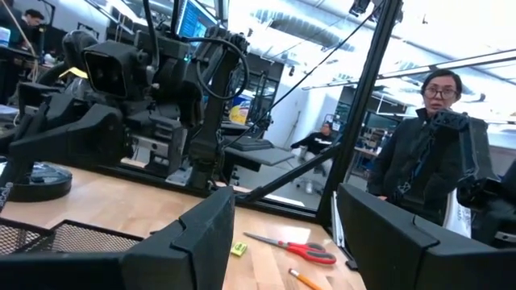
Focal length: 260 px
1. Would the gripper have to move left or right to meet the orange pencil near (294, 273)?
Pretty sure it's right.
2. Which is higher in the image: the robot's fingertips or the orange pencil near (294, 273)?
The robot's fingertips are higher in the image.
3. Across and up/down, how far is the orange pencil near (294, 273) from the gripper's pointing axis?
Move the gripper 1.9 inches to the right and 11.8 inches down.
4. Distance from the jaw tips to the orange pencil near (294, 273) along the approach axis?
Roughly 9.8 inches.
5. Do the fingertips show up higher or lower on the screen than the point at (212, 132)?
In the image, the fingertips appear lower than the point at (212, 132).
